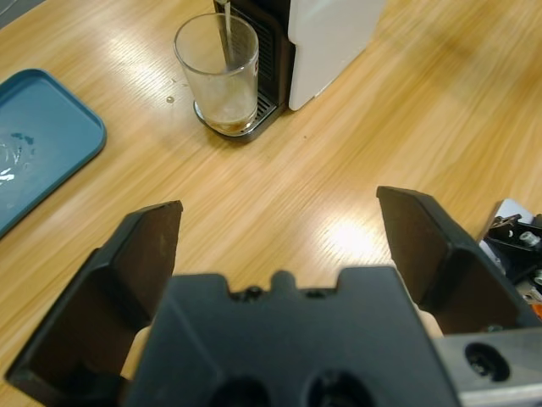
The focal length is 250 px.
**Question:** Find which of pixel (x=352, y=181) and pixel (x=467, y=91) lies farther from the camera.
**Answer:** pixel (x=467, y=91)

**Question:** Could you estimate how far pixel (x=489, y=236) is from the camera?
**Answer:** 28.2 centimetres

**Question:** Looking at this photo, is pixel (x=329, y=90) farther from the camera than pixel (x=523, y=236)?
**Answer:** yes

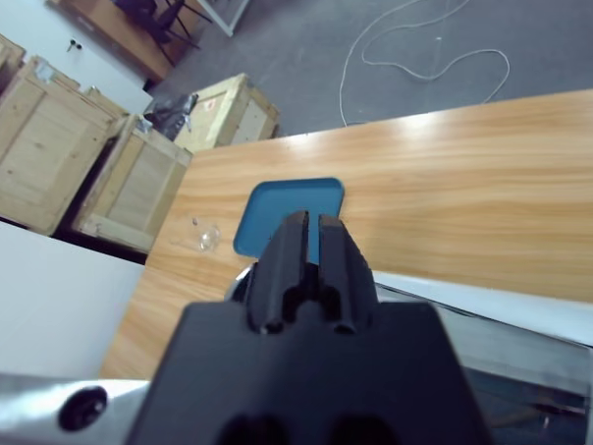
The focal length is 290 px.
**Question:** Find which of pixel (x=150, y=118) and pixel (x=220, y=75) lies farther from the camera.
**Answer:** pixel (x=220, y=75)

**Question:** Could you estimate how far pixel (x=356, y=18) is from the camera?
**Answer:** 197.6 centimetres

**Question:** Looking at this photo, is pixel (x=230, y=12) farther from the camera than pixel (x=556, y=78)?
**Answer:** yes

